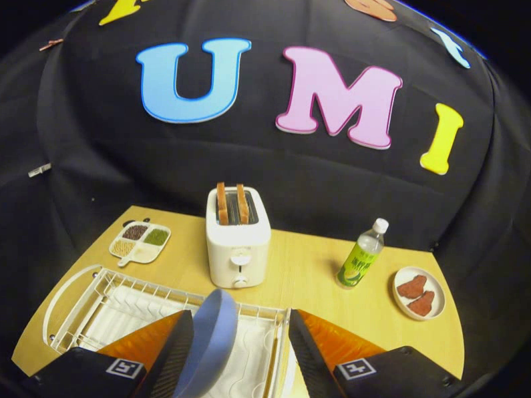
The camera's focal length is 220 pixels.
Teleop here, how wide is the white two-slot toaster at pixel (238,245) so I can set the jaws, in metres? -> 0.119 m
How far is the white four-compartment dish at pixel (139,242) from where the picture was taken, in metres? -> 0.558 m
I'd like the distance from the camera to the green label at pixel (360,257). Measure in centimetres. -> 42.1 cm
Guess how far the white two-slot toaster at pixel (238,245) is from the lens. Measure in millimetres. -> 387 mm
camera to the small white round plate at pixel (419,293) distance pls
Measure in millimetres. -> 435 mm
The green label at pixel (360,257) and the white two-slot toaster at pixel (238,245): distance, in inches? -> 10.3 in
